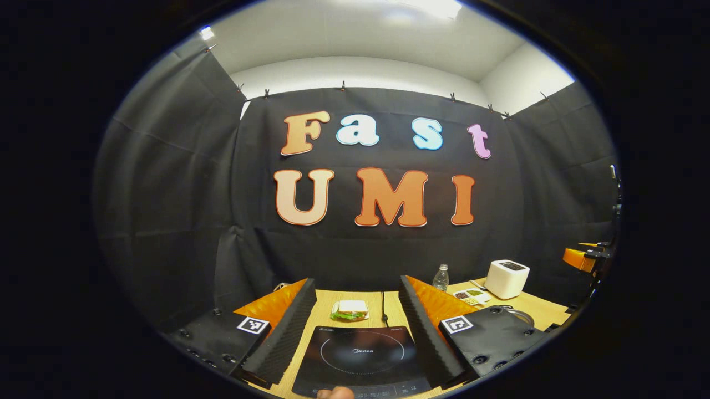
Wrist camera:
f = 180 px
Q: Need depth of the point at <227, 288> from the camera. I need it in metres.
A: Approx. 0.609 m.
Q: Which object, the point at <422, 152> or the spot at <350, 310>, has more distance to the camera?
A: The point at <422, 152>.
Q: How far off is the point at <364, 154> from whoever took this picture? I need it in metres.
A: Approx. 0.873 m.
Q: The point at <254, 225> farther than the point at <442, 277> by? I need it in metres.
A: Approx. 0.344 m.
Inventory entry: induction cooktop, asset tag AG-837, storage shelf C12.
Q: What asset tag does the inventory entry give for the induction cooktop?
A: AG-837
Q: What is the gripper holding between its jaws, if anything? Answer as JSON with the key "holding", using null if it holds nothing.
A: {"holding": null}
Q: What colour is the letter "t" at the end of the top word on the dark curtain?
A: The letter "t" is pinkish-purple.
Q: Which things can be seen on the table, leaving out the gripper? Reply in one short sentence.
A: On the table are a black induction cooktop, a small green and white package, a clear bottle, a white box-shaped device and some small cards.
